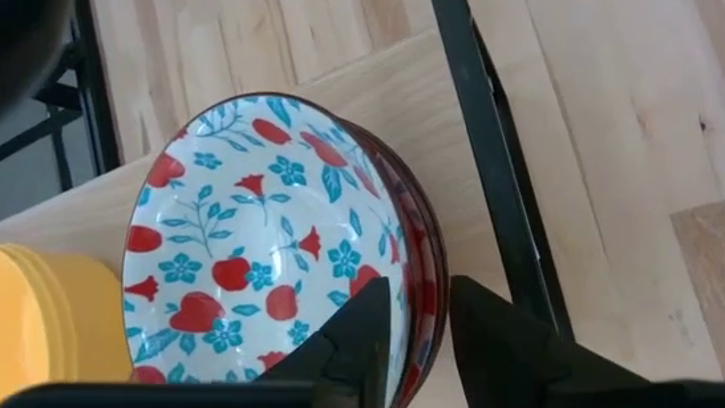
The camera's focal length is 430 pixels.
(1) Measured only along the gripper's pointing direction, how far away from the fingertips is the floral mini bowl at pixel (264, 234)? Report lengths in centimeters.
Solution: 4
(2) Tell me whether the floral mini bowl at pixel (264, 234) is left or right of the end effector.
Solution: left
